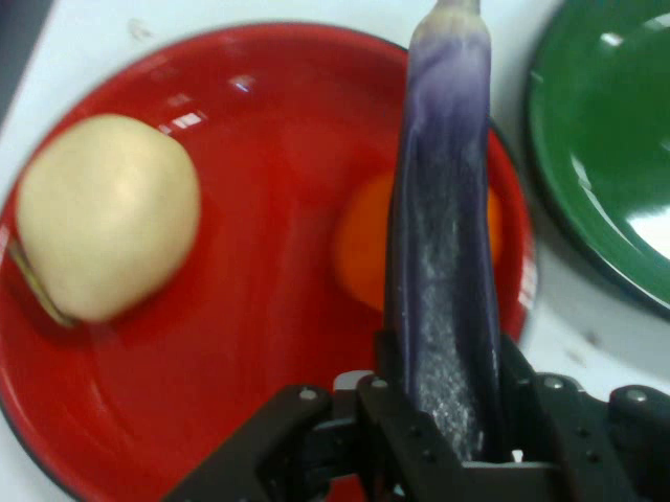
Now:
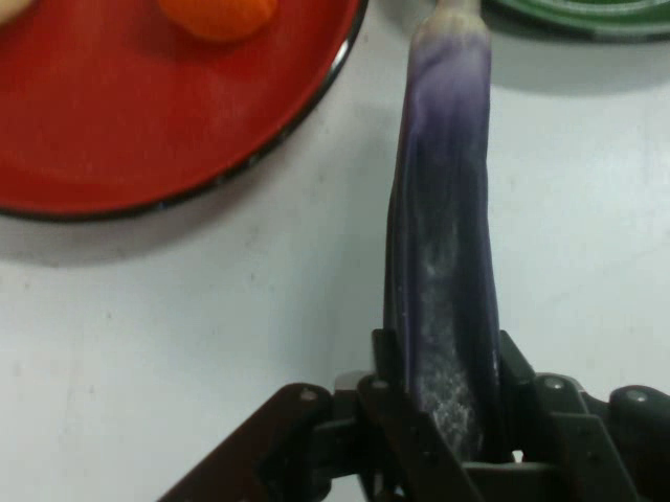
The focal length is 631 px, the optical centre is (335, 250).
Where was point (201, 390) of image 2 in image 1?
out of view
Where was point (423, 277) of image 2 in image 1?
moved
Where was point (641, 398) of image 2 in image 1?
on the gripper
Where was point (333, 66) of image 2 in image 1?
hidden
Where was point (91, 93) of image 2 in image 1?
[243, 375]
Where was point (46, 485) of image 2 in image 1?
out of view
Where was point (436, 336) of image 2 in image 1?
moved
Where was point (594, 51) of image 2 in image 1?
out of view
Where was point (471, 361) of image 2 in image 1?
moved
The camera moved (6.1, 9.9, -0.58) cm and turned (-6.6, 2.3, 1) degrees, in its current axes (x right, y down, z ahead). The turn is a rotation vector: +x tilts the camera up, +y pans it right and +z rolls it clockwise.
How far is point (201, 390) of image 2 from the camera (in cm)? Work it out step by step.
Same point in image 1: out of view, so can't triangulate
Estimated depth ≈ 27.2 cm
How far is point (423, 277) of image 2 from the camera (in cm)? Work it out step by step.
Same point in image 1: it moved, so can't triangulate
Estimated depth ≈ 16.7 cm
